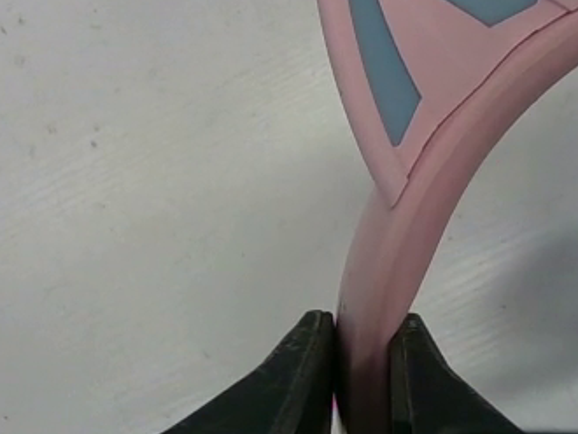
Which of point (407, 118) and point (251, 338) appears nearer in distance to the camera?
point (407, 118)

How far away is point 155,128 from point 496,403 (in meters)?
0.20

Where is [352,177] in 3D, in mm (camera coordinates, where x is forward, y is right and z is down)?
(305, 29, -17)

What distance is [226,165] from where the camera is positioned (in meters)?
0.31

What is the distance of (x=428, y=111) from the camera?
12.0cm

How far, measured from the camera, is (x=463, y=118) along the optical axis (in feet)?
0.39

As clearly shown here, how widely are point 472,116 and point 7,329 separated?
0.839ft

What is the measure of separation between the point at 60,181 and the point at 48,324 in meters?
0.06

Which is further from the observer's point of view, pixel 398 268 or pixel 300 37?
pixel 300 37

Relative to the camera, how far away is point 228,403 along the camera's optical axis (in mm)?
95

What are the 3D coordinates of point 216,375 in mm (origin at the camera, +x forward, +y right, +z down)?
(310, -32, 71)

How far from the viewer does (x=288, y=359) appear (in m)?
0.11

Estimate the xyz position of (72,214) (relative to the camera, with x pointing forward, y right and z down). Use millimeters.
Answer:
(310, -91, -1)

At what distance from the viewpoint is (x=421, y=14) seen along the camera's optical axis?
4.63 inches

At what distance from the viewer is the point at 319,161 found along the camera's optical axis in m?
0.31

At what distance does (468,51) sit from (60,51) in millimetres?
231

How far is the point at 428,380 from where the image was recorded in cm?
9.9

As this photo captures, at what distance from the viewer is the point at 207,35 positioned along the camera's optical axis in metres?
0.30

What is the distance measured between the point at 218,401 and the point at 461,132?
61 mm

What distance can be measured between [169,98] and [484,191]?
0.474ft
